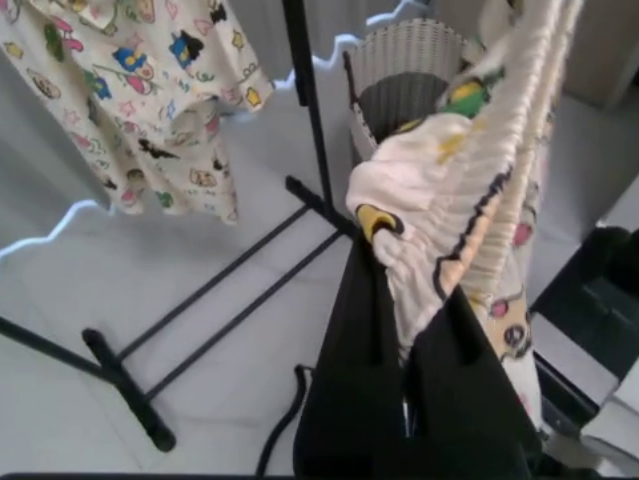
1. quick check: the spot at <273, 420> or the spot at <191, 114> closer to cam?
the spot at <191, 114>
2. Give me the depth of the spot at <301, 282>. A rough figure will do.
4 feet
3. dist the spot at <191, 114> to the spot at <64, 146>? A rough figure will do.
3 feet
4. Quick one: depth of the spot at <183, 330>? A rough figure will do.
4 feet
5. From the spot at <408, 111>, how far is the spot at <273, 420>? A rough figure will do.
3 feet
